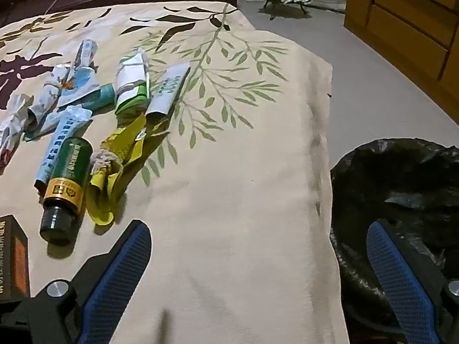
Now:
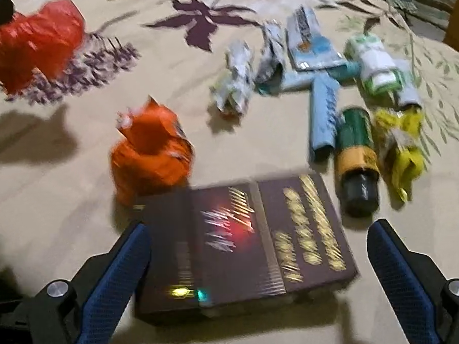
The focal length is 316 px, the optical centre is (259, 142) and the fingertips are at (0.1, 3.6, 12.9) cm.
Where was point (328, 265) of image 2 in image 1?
out of view
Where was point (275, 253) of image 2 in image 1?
out of view
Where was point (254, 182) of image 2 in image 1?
out of view
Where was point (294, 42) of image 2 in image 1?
[66, 81]
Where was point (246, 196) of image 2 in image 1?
out of view
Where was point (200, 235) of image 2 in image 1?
out of view
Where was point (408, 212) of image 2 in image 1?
[109, 234]
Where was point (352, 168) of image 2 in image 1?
[45, 201]
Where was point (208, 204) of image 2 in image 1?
out of view
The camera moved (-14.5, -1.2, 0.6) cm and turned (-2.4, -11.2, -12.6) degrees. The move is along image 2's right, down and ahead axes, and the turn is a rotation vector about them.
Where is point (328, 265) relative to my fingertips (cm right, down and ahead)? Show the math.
In image 1: out of view, so can't triangulate
Depth by eye: about 11.8 cm
Right of the camera: about 2.7 cm
Down from the camera: about 5.0 cm
From the fingertips = (right, down, depth) - fingertips = (2.7, 5.0, 11.8) - (0.1, 3.6, 12.9) = (2.6, 1.4, -1.1) cm
Would closing now pinch that exact spot? maybe
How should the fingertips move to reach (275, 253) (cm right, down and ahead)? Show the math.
In image 1: out of view, so can't triangulate
Depth by eye: about 12.1 cm
Right of the camera: about 0.6 cm
Down from the camera: about 4.5 cm
From the fingertips = (right, down, depth) - fingertips = (0.6, 4.5, 12.1) - (0.1, 3.6, 12.9) = (0.5, 0.9, -0.8) cm
Would closing now pinch that exact spot? yes
